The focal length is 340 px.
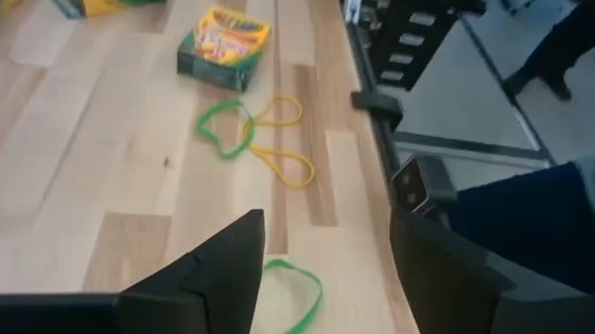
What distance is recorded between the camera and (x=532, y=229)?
61.6 centimetres

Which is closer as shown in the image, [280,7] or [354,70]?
[354,70]

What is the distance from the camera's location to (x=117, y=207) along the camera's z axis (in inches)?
10.11

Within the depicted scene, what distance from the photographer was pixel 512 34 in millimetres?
2808

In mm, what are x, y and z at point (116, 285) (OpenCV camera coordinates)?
(-119, 78, 226)

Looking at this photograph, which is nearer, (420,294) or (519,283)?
(519,283)

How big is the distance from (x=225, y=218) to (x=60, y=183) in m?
0.125

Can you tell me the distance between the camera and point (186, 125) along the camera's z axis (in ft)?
1.043

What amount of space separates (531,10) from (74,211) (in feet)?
13.103

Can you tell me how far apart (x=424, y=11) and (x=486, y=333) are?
2.150 feet

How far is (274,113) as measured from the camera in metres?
0.352

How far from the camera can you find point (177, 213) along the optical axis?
26.5cm

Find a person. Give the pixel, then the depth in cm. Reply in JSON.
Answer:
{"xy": [553, 212], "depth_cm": 60.5}

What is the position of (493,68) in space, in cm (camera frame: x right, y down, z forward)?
(137.4, -69.1, 236.7)

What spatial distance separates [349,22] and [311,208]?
32.8 cm

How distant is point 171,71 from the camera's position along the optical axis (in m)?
0.355

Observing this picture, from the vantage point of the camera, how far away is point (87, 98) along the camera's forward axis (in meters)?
0.310

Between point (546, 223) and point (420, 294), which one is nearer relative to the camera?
point (420, 294)
